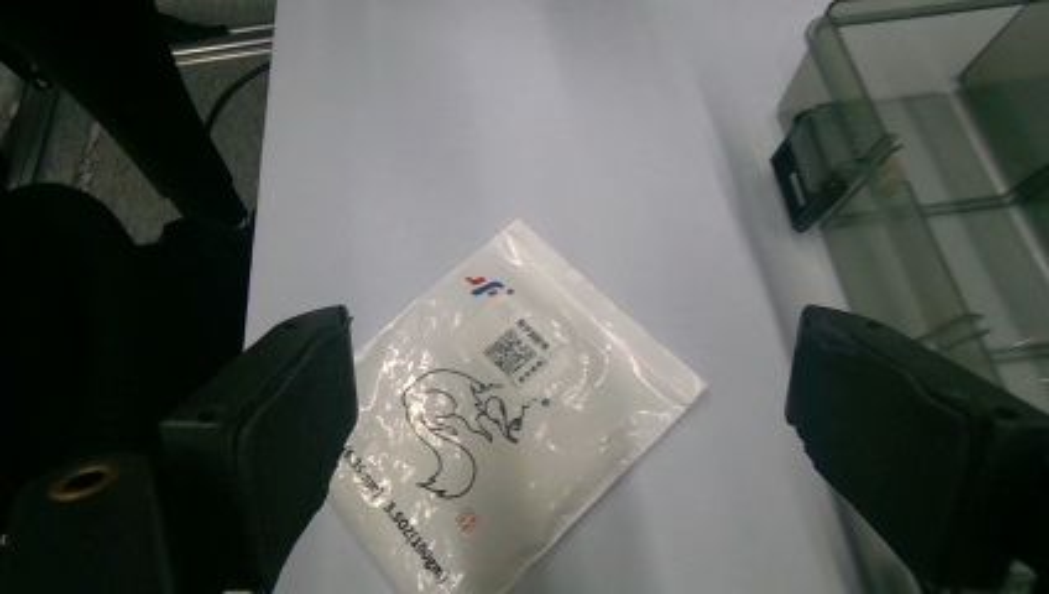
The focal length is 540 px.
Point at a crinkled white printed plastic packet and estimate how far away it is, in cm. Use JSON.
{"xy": [523, 389], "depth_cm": 15.1}
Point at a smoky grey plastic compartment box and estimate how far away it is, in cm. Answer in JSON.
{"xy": [946, 162], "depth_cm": 17.6}
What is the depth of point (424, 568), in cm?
13.5
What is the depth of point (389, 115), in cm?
19.4
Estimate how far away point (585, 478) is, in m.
0.14
